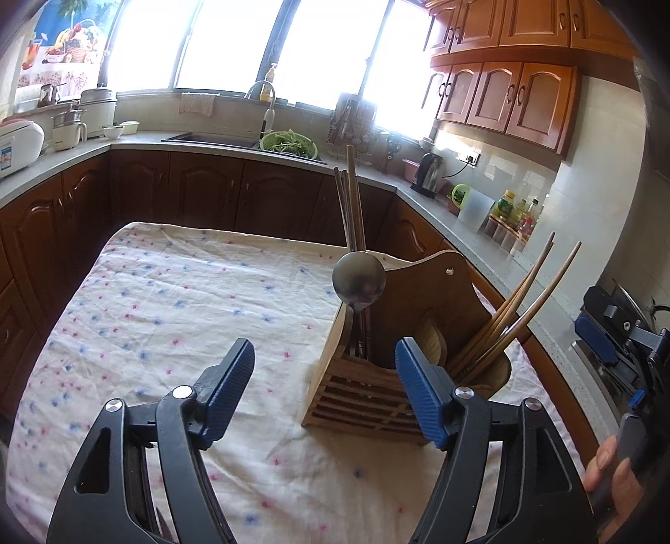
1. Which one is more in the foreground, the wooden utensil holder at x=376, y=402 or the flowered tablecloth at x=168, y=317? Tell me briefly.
The wooden utensil holder is closer.
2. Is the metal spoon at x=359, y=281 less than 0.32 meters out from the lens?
Yes.
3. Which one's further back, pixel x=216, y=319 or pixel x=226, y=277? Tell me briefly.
That's pixel x=226, y=277.
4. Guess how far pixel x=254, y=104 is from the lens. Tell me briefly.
Estimated at 1.264 meters.
